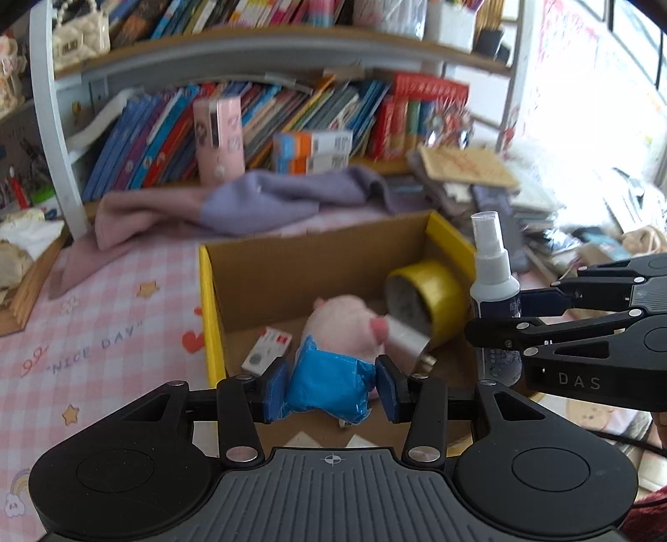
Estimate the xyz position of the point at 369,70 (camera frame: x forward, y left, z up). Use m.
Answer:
(0.592, -0.081, 0.505)

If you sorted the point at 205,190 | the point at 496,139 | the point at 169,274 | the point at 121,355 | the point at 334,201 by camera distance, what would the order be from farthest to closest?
1. the point at 496,139
2. the point at 334,201
3. the point at 205,190
4. the point at 169,274
5. the point at 121,355

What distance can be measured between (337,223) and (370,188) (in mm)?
97

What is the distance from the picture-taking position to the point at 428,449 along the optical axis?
61mm

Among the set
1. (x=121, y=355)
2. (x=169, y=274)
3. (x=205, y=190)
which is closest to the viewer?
(x=121, y=355)

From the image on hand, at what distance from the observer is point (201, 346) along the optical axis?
0.312m

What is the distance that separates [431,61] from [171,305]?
91.1 cm

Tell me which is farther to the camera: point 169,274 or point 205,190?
point 205,190

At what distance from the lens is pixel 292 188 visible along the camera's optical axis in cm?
48.6

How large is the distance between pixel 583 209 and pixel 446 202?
864mm

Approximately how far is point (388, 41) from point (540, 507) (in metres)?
0.615

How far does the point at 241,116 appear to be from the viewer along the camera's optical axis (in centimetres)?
45.6

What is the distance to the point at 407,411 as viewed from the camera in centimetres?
9.5

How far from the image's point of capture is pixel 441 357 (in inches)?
12.29

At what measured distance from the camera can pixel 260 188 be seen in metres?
0.467

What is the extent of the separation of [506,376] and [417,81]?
0.664 m

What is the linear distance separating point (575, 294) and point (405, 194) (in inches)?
18.59

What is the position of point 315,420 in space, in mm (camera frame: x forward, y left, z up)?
(260, 17, -117)

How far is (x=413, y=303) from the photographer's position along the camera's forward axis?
0.319 metres

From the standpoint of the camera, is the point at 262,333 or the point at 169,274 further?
the point at 169,274

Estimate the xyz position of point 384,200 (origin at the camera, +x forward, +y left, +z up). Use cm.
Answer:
(55.0, -9.2, 16.0)

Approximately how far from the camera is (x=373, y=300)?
1.211ft
